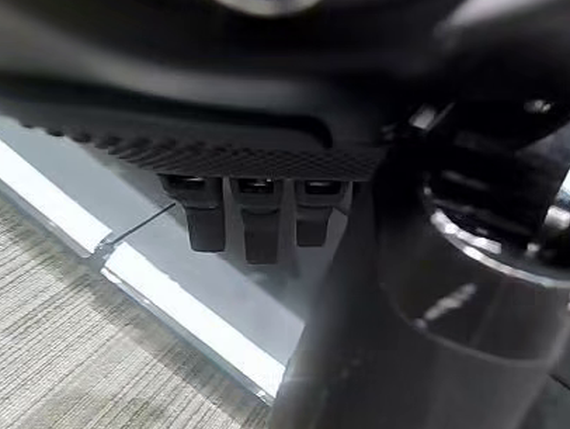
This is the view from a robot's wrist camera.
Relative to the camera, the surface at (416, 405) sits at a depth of 60 mm.
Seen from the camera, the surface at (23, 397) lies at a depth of 541 mm.
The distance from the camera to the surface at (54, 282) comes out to 653 mm.
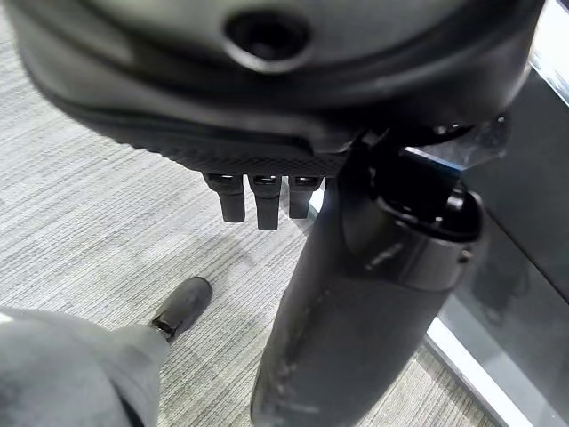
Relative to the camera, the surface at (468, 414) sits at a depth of 647 mm.
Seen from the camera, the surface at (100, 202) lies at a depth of 591 mm.
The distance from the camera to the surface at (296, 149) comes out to 61 mm.
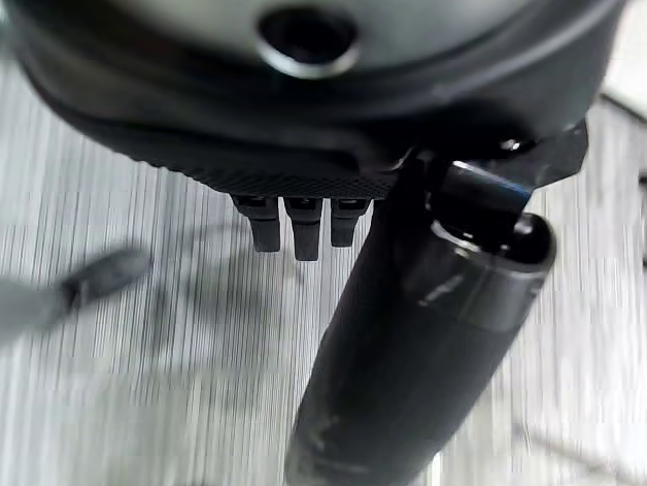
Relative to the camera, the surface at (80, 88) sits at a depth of 53 mm.
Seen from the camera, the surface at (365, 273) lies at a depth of 69 mm.
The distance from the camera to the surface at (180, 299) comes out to 571 mm.
